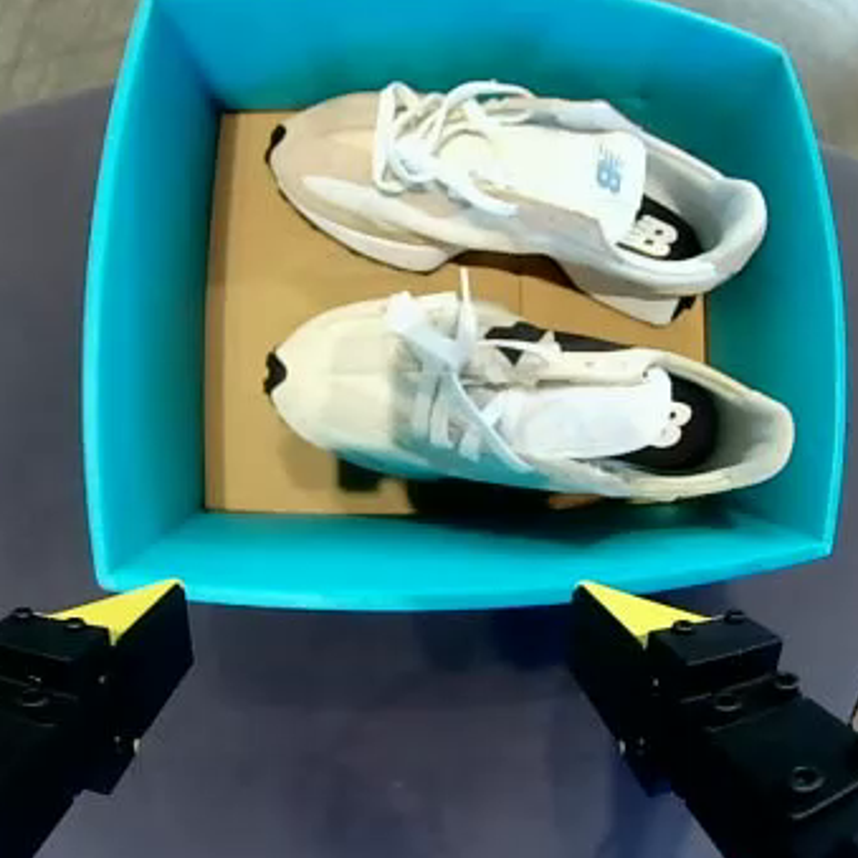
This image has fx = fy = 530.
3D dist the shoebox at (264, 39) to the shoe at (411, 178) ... 12.9 centimeters
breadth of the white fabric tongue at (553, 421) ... 3.3 centimeters
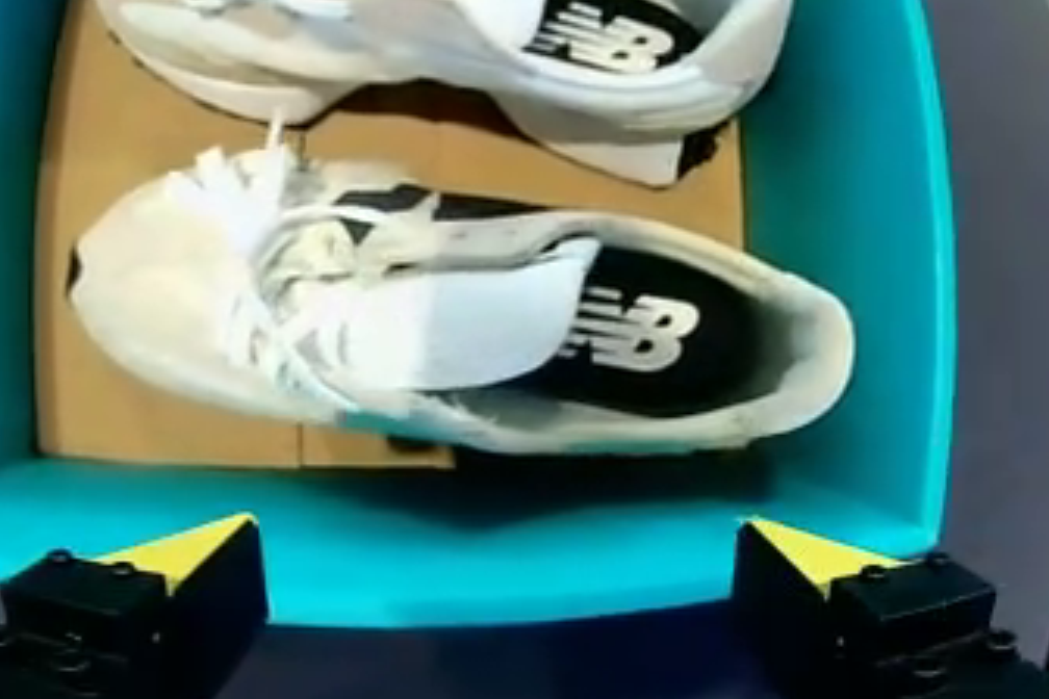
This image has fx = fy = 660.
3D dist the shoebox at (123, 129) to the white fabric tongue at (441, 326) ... 21.3 centimeters
